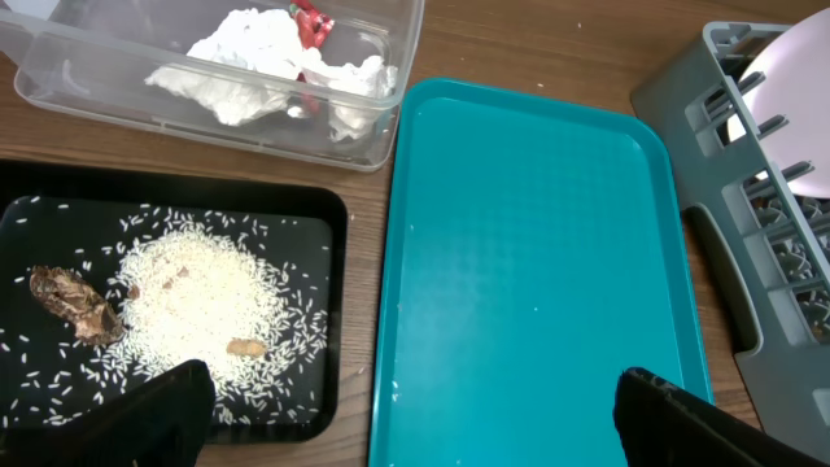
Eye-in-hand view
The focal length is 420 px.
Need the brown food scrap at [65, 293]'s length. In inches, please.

I make the brown food scrap at [65, 293] about 2.8 in.

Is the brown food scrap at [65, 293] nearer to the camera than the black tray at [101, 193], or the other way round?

The brown food scrap.

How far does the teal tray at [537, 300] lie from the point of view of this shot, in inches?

Depth: 15.1 in.

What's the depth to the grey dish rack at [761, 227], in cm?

Estimated at 38.5 cm.

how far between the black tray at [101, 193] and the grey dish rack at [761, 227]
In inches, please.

It's about 22.4 in.

